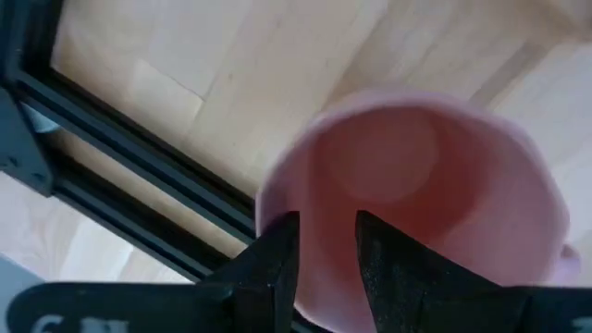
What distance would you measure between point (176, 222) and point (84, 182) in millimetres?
67

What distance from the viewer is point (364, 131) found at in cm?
17.2

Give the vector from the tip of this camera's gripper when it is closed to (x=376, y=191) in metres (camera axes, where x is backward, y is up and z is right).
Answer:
(-0.074, 0.005, 0.038)

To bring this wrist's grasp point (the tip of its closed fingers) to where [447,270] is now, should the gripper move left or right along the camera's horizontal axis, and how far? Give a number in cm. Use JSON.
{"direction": "right", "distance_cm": 2.2}

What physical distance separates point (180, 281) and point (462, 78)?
23.3cm

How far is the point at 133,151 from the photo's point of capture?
0.19 m

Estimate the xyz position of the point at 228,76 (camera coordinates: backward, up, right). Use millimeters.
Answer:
(-183, 57, -43)

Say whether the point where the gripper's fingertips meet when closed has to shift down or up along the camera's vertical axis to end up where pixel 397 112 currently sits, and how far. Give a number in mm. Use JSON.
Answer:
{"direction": "up", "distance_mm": 51}

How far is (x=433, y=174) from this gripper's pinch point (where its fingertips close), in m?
0.09

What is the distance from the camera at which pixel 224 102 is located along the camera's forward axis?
18.9 cm

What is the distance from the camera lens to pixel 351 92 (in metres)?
0.17

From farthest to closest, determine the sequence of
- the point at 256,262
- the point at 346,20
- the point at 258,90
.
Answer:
the point at 258,90
the point at 346,20
the point at 256,262

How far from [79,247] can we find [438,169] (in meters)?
0.27

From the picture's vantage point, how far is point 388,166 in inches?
6.97

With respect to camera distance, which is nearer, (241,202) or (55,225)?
(241,202)

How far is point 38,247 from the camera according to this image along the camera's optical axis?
24.3 centimetres

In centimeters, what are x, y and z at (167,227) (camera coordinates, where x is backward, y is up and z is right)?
(-21.4, -4.1, -9.4)

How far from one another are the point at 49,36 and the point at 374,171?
213 millimetres

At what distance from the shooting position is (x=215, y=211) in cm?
19.7

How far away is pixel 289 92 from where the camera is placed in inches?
7.08

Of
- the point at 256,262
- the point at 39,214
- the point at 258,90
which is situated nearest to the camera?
the point at 256,262

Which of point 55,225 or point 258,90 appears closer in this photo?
point 258,90

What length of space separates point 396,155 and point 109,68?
190 millimetres

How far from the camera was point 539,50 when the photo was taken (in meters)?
0.15

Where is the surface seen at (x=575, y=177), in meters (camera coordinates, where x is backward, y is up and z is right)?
(-0.169, -0.004, 0.158)

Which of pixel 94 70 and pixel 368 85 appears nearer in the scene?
pixel 368 85

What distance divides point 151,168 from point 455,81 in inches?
7.50
